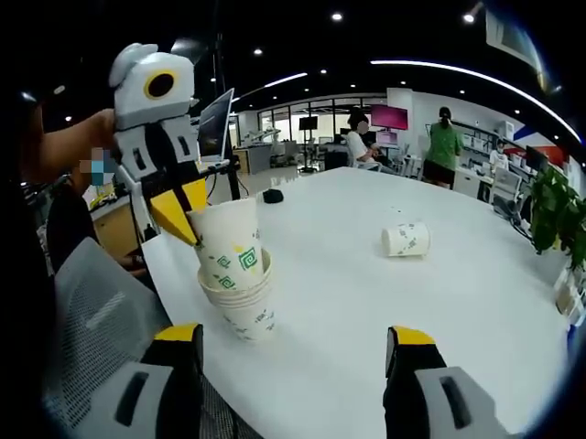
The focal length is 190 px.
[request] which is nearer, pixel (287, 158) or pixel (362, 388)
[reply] pixel (362, 388)
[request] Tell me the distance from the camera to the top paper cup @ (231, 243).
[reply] approximately 5.5 inches
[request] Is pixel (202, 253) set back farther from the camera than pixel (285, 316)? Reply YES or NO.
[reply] NO
